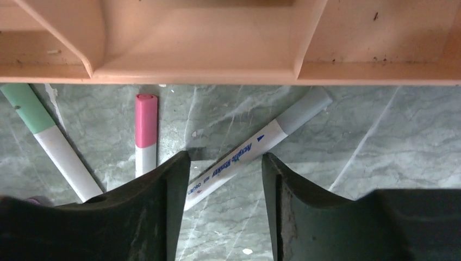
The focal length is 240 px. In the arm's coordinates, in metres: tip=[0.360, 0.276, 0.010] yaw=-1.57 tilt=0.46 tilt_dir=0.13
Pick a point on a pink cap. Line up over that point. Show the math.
Pink cap: at (146, 105)
Spot straight below the gripper: (225, 158)
Offset right in the image ~ -0.044 m
Offset up in the image ~ 0.037 m
Image right, in the arm's axes = (cos(yaw), sin(yaw)) = (cos(-1.57), sin(-1.57)) = (0.001, -1.000)
Image up, in the arm's axes = (-sin(yaw), cos(yaw)) = (1.000, 0.001)
Move = offset right * image right + offset up * image up = -0.044 * (0.001, -1.000) + 0.037 * (1.000, 0.001) = (0.037, 0.044) m
Goal = tip + move = (0.360, 0.276) + (0.037, 0.044) = (0.397, 0.320) m
Distance to move = sqrt(0.037**2 + 0.044**2) = 0.057 m
Already lined up (within 0.02 m)? 0.057 >= 0.02, so no
